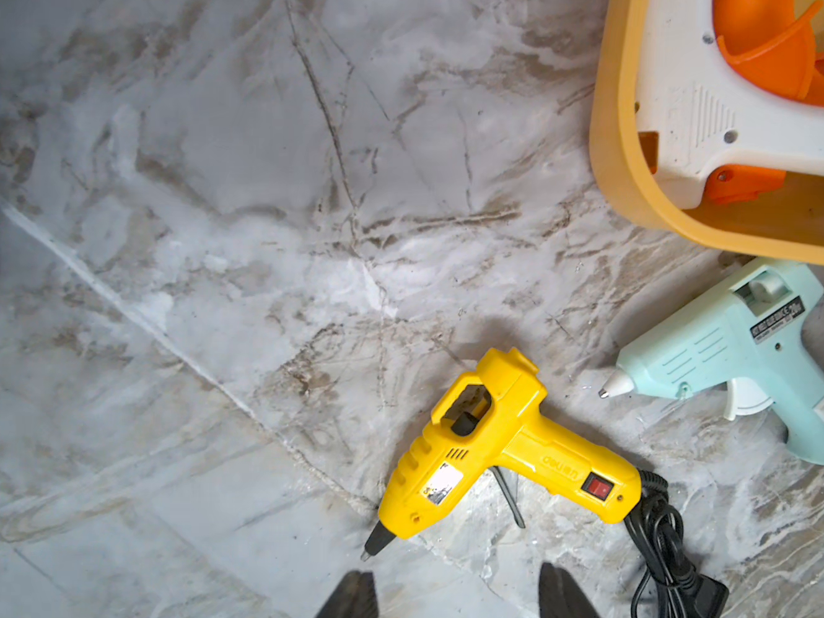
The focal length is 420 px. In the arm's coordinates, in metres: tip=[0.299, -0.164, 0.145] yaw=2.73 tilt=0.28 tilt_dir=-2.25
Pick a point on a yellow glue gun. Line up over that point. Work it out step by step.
Yellow glue gun: at (489, 428)
Spot straight below the gripper: (442, 413)
Error right in the picture ≈ 0.022 m
Error up in the picture ≈ -0.003 m
Picture right, in the arm's axes = (cos(yaw), sin(yaw)) = (cos(2.73), sin(2.73)) = (-0.916, 0.400)
Picture up, in the arm's axes = (-sin(yaw), cos(yaw)) = (-0.400, -0.916)
Move = error right * picture right + error up * picture up = 0.022 * (-0.916, 0.400) + (-0.003) * (-0.400, -0.916) = (-0.019, 0.012) m
Goal = tip + move = (0.299, -0.164) + (-0.019, 0.012) = (0.280, -0.152) m
Length of the move = sqrt((-0.019)^2 + 0.012^2) = 0.022 m
Lined up already (within 0.02 m)? 0.022 >= 0.02, so no
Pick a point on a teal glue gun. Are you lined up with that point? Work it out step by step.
Teal glue gun: at (733, 337)
Spot straight below the gripper: (442, 413)
Error right in the picture ≈ 0.138 m
Error up in the picture ≈ 0.037 m
Picture right, in the arm's axes = (cos(yaw), sin(yaw)) = (cos(2.73), sin(2.73)) = (-0.916, 0.400)
Picture up, in the arm's axes = (-sin(yaw), cos(yaw)) = (-0.400, -0.916)
Move = error right * picture right + error up * picture up = 0.138 * (-0.916, 0.400) + 0.037 * (-0.400, -0.916) = (-0.141, 0.021) m
Goal = tip + move = (0.299, -0.164) + (-0.141, 0.021) = (0.158, -0.143) m
Length of the move = sqrt((-0.141)^2 + 0.021^2) = 0.143 m
Lined up (within 0.02 m)? 0.143 >= 0.02, so no
